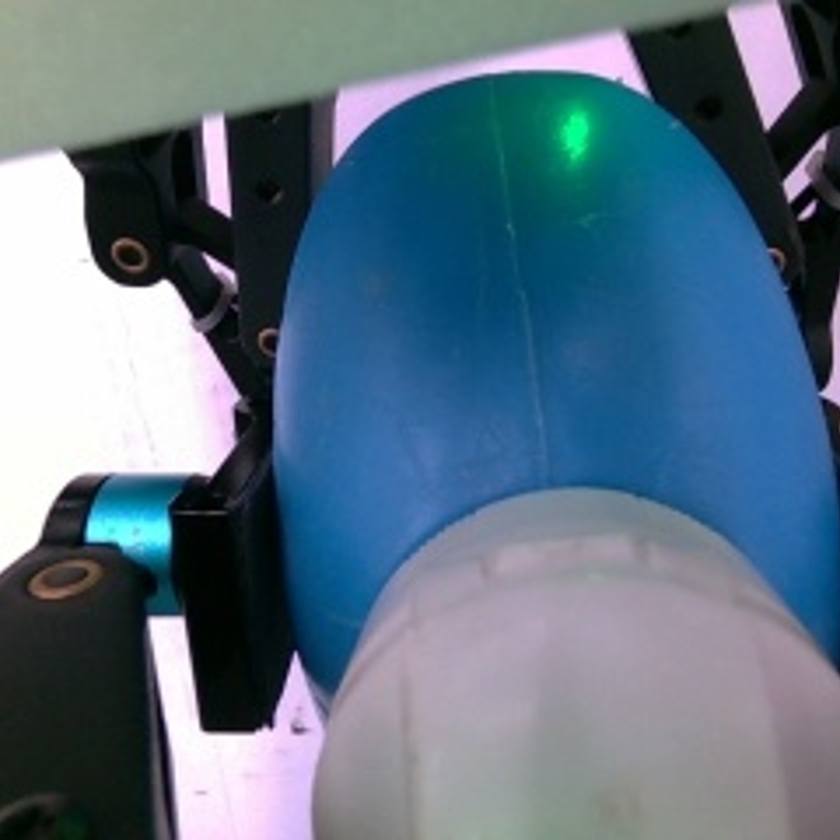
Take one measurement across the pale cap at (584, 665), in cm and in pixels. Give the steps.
Real span ≈ 3.7 cm
Edges: (351, 665), (831, 665)
Apparent span = 831 - 351 = 480 px
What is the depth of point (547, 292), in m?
0.073
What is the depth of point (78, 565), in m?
0.075
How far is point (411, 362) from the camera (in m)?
0.074
